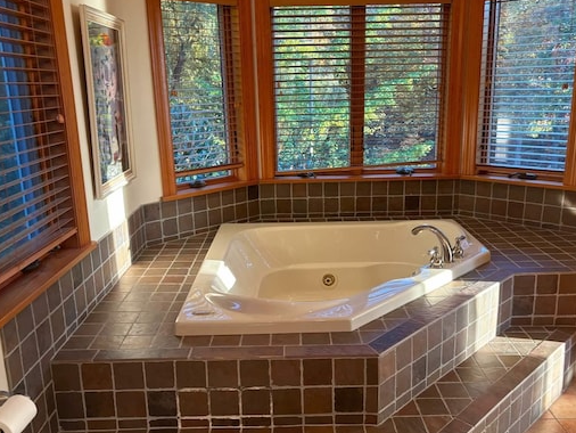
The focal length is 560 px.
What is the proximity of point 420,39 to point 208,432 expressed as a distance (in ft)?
9.20

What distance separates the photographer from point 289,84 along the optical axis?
12.2 ft

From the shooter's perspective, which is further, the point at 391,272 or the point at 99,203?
the point at 391,272

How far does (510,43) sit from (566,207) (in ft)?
3.54

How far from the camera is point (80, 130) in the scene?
2.38 meters

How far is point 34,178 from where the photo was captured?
2097mm

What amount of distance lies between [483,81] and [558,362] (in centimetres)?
187

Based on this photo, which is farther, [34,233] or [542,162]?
[542,162]

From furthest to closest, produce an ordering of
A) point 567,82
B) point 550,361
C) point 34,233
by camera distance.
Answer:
point 567,82
point 550,361
point 34,233

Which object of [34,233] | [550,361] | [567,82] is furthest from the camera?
[567,82]

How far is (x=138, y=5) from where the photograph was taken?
3063 millimetres

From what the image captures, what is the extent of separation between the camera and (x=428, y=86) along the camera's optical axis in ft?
12.4

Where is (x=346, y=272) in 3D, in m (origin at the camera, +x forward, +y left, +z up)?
(3.50, -0.37, -0.35)

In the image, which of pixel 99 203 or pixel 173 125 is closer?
pixel 99 203

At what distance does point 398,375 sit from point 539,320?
114 centimetres

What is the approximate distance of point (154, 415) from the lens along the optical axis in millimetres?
2059

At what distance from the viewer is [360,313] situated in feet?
7.36

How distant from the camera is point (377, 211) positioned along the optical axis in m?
3.86

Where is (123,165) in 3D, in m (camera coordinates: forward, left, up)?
(2.89, 0.84, 0.26)

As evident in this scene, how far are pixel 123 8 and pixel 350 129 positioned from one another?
161 centimetres

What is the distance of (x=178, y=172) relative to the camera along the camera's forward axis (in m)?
3.45

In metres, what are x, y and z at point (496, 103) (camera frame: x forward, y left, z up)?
(3.64, -1.36, 0.74)

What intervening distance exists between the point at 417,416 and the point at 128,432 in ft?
3.52
